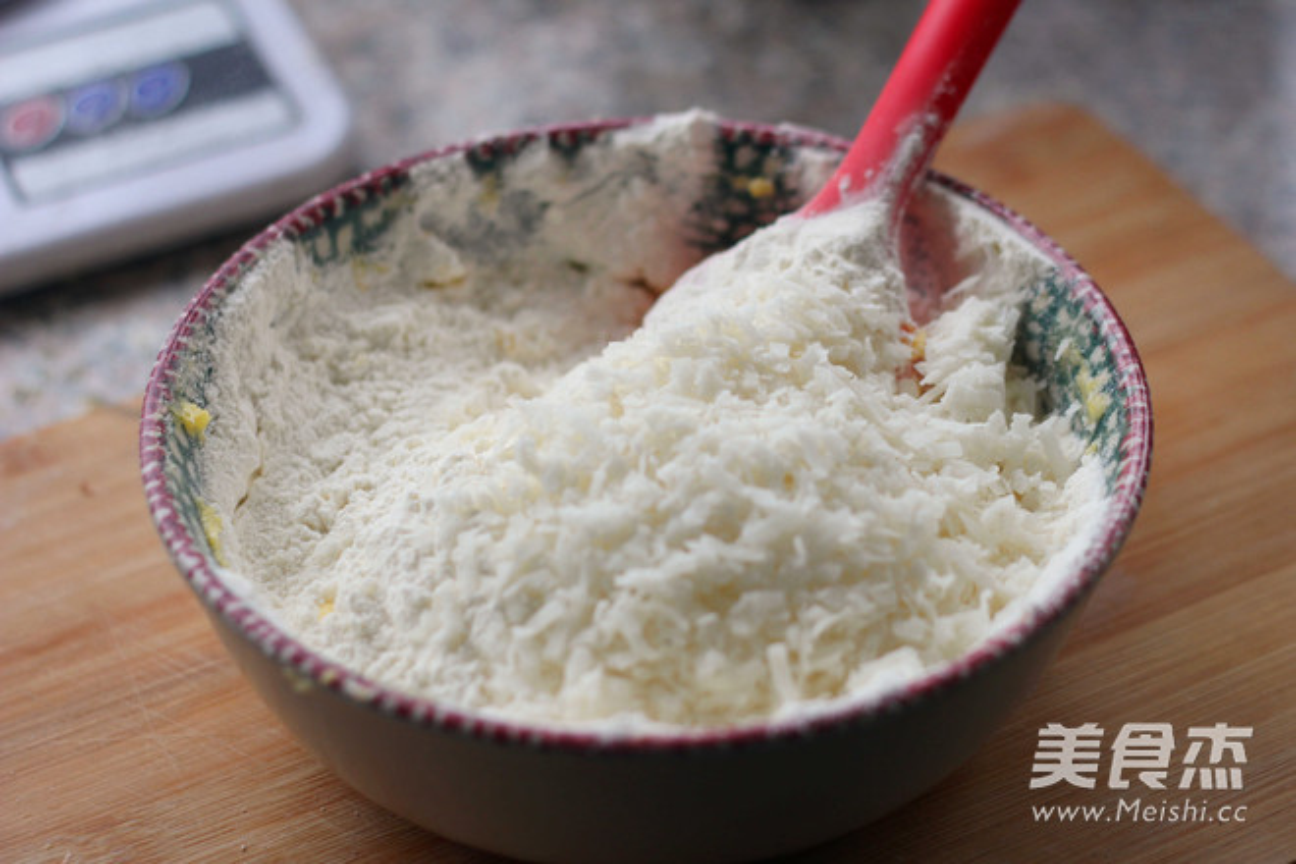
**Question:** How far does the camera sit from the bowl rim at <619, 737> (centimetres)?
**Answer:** Approx. 28.5 centimetres

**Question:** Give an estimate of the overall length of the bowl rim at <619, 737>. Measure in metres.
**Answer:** Approx. 0.160 metres

